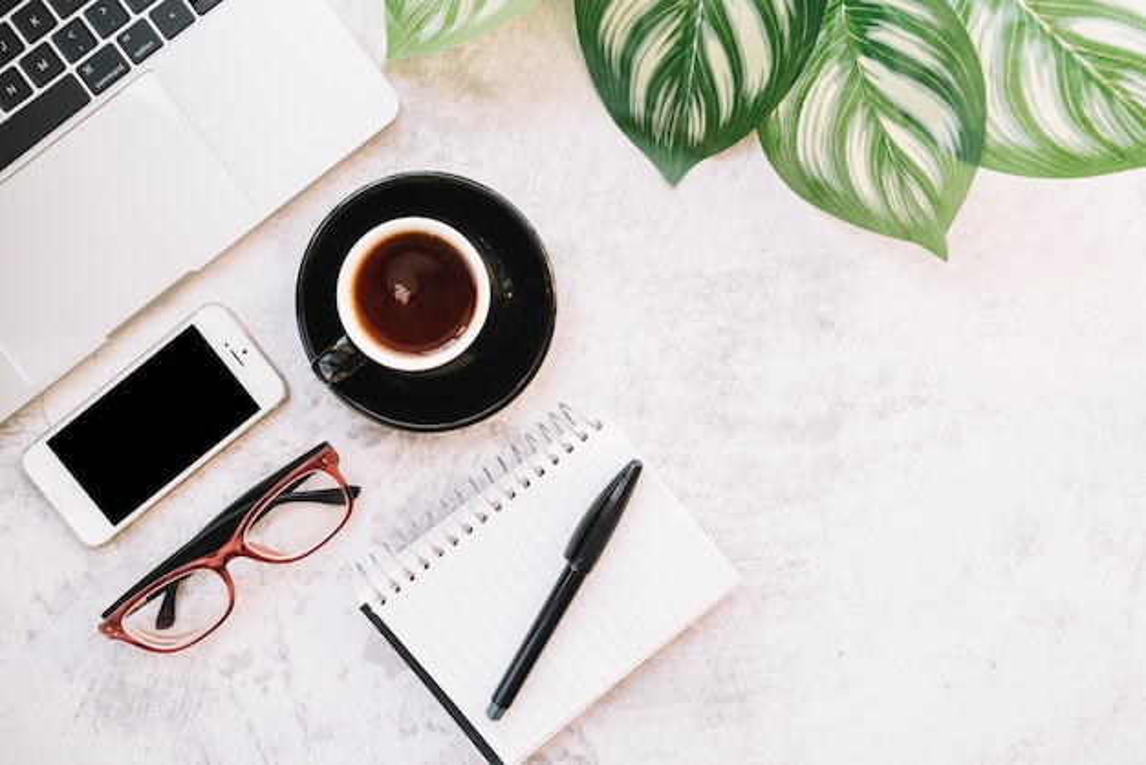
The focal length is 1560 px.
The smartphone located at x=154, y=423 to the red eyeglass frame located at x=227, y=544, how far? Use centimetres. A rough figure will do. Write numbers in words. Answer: seven centimetres
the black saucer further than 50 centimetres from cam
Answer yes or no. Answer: yes
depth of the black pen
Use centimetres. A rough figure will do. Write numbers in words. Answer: seventy-four centimetres
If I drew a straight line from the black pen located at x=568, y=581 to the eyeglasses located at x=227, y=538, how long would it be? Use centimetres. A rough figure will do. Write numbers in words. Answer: sixteen centimetres
